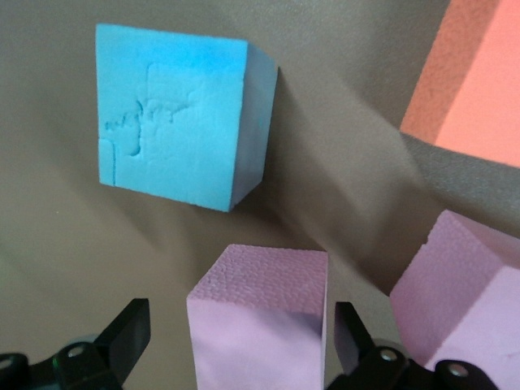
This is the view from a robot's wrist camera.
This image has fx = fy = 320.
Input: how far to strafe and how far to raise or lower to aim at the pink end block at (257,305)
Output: 8 mm right, then 21 mm up.
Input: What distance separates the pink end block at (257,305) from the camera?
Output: 130 mm.
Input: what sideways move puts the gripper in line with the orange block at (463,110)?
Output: 71 mm right.
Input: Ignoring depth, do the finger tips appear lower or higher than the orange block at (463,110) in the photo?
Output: Lower.
